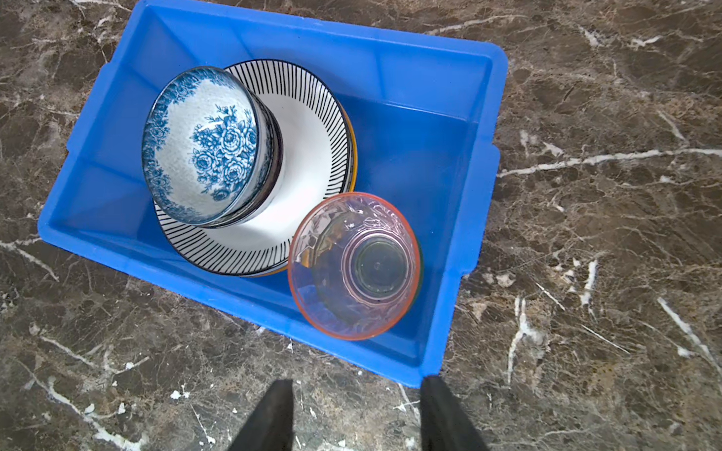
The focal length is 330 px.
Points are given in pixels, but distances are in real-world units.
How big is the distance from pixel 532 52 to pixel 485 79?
13.5 centimetres

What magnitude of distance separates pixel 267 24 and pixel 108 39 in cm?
32.4

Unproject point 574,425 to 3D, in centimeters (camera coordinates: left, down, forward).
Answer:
(-17.7, 15.4, 28.7)

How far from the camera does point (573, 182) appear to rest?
0.318 meters

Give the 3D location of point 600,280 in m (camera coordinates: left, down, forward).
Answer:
(-0.213, 0.044, 0.301)

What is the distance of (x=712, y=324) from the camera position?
0.926ft

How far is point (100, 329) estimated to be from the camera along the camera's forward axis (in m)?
0.375

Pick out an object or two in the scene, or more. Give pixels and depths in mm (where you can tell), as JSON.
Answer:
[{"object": "pink tumbler", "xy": [356, 267]}, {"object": "striped-rim plate", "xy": [309, 119], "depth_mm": 332}, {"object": "blue floral bowl", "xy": [208, 143], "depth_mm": 305}, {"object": "blue plastic bin", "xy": [242, 20], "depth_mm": 298}]

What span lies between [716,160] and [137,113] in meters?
0.563

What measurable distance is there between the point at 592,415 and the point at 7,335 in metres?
0.619

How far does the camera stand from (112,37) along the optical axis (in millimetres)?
450

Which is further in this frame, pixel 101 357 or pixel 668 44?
pixel 101 357

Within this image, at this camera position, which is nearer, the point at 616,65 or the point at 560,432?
the point at 560,432

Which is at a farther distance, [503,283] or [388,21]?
[388,21]

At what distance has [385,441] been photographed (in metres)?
0.309

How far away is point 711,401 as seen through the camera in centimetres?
27.4

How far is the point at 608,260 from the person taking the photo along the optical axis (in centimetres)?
30.3

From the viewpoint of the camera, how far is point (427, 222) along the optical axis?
329mm
